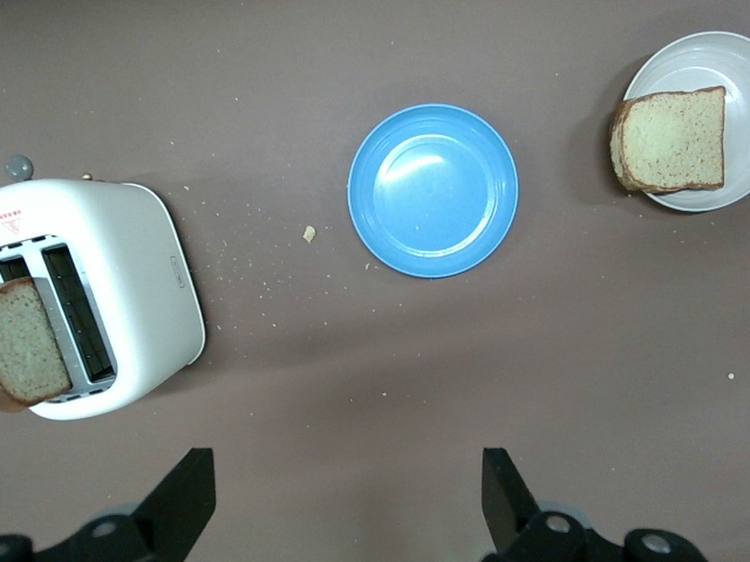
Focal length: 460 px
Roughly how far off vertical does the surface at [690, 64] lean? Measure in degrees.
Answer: 79
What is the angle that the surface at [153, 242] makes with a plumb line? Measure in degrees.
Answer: 1
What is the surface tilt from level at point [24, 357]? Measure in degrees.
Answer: 90
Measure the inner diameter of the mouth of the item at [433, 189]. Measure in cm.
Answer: 18
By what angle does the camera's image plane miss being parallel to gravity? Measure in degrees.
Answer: 82
